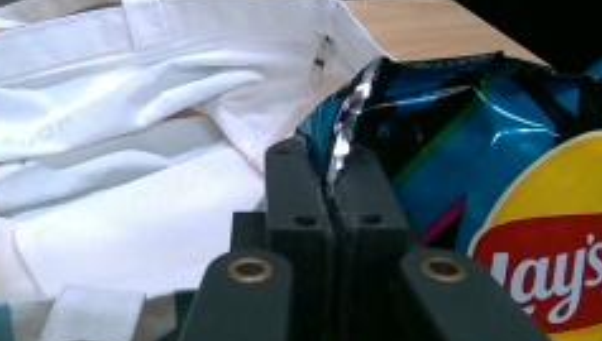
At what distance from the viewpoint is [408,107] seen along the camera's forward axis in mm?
114

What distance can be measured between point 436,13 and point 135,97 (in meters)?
0.411

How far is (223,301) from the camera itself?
65 millimetres

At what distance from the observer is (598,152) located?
117mm

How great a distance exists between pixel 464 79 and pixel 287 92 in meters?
0.264

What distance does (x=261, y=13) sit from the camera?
34.1cm

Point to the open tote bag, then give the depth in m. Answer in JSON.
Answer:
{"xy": [39, 162], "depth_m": 0.306}

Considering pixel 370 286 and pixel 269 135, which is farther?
pixel 269 135

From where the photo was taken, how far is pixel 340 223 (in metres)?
0.087

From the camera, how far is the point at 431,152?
0.383 feet

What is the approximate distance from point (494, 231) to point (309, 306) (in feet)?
0.172

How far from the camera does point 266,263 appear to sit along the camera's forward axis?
0.239 ft

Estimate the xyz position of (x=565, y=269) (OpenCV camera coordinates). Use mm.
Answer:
(56, 21, 123)

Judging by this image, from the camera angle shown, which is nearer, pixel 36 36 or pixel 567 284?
pixel 567 284

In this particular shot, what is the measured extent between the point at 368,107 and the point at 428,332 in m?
0.057

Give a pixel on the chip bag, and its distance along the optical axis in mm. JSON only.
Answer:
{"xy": [545, 190], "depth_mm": 117}

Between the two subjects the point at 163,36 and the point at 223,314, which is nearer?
the point at 223,314

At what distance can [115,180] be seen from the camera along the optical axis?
1.072ft

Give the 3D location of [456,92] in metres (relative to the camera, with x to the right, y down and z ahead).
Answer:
(0.031, -0.016, 0.113)
